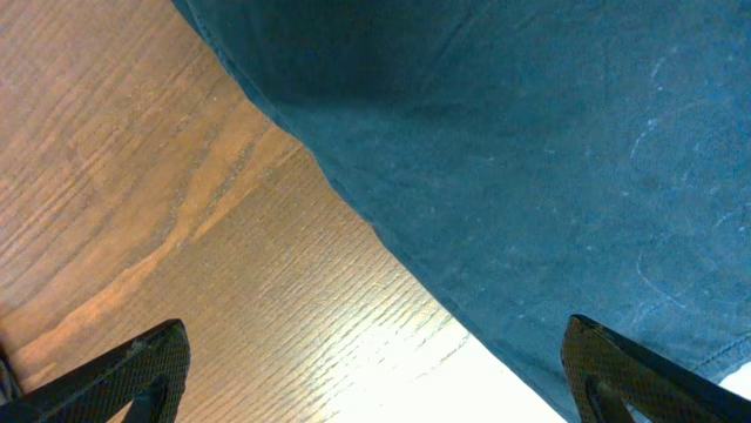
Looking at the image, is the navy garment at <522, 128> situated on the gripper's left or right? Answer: right
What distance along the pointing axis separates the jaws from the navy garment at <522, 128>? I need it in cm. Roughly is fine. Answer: 15 cm
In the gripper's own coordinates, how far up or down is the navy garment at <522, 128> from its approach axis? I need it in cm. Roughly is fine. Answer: 2 cm up
